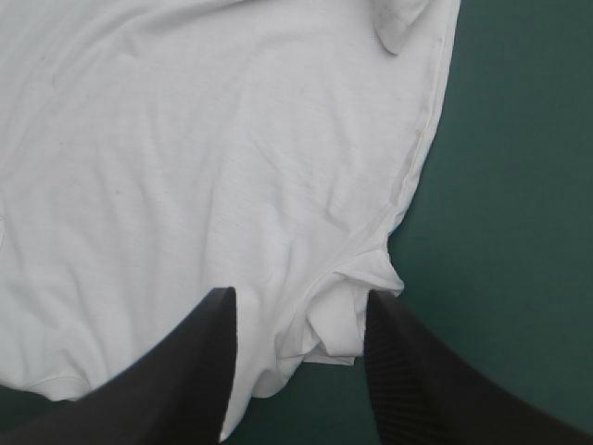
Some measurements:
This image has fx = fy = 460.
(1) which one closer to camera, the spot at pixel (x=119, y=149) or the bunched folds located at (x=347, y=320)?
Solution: the bunched folds located at (x=347, y=320)
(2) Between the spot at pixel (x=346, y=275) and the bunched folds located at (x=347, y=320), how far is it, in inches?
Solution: 1.3 in
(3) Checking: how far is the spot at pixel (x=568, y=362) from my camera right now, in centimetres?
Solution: 31.1 cm
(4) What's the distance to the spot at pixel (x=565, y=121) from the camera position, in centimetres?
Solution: 33.3 cm
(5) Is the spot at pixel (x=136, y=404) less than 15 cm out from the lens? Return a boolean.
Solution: true
